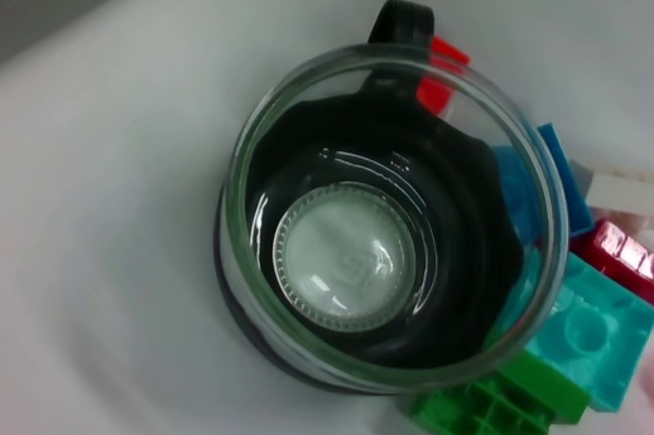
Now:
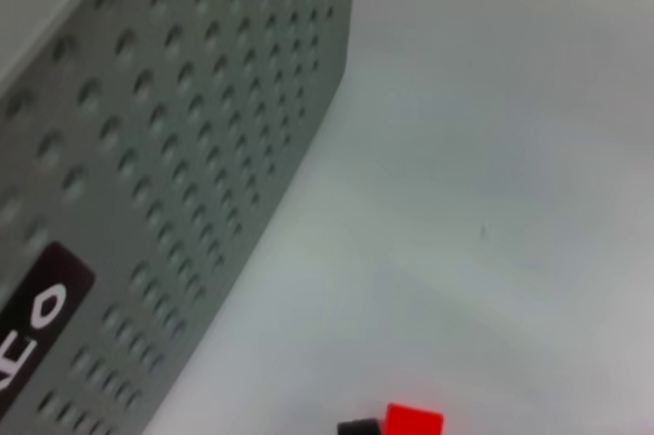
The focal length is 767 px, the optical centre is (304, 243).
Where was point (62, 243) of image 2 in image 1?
out of view
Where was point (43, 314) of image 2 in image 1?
out of view
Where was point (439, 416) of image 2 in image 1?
[466, 59]
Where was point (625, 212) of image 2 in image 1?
out of view
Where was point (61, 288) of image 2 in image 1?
out of view
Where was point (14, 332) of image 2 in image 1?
out of view
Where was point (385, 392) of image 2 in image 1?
hidden
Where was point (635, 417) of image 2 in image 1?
[623, 140]
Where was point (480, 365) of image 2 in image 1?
[508, 45]
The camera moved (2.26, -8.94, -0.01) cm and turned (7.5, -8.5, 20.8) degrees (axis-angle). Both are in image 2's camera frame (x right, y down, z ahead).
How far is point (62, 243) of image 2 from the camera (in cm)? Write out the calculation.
In image 1: out of view, so can't triangulate
Depth ≈ 12.8 cm
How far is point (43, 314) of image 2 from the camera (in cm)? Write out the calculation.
In image 1: out of view, so can't triangulate
Depth ≈ 13.1 cm
